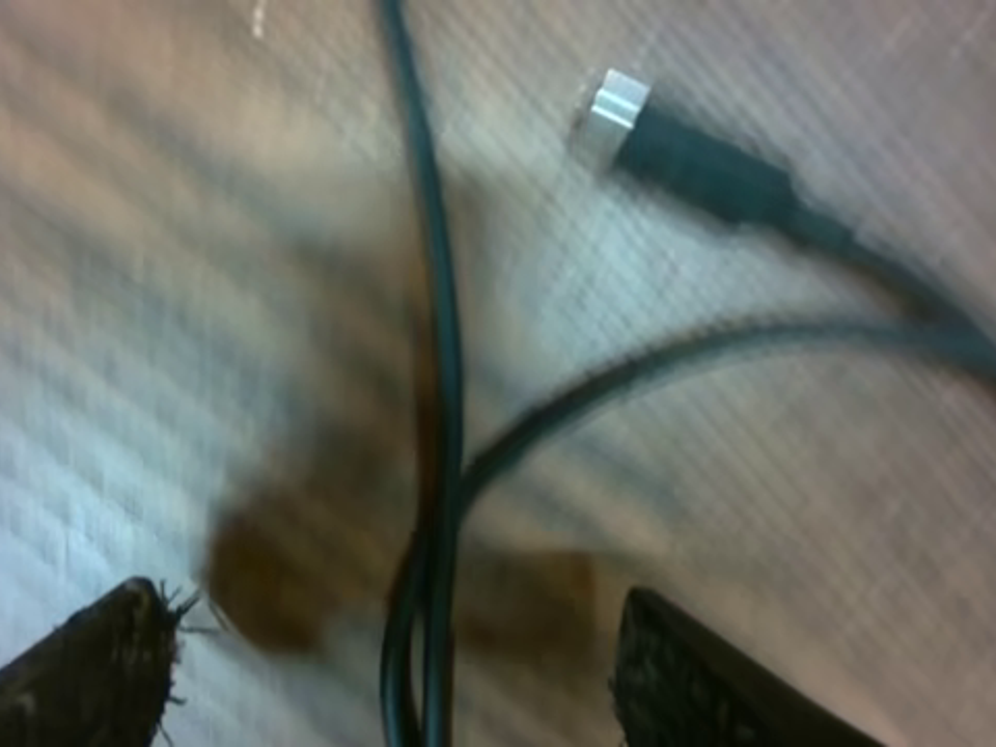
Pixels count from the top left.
To face the silver-tipped plug head-on, the hand should translate 30 millimeters to the right and 63 millimeters up.
Seen from the camera, the silver-tipped plug lies at a depth of 100 millimeters.
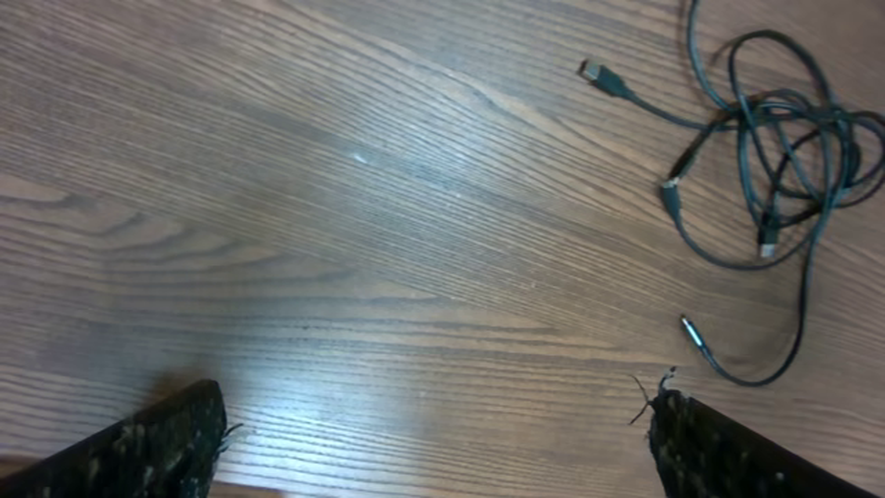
To face the small plug located at [595, 74] head-on, the hand should translate 117 millimeters to the right and 42 millimeters up.
Seen from the camera, the small plug located at [595, 74] lies at a depth of 347 millimeters.
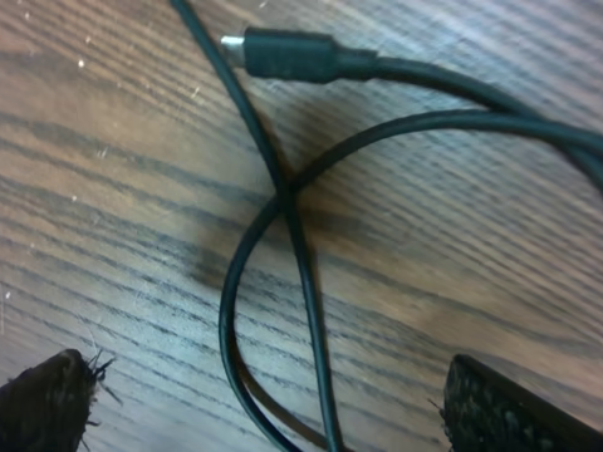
To face the silver-tipped plug located at [231, 42] head-on, the hand should translate 12 millimeters to the left and 70 millimeters up.
Seen from the camera, the silver-tipped plug located at [231, 42] lies at a depth of 114 millimeters.
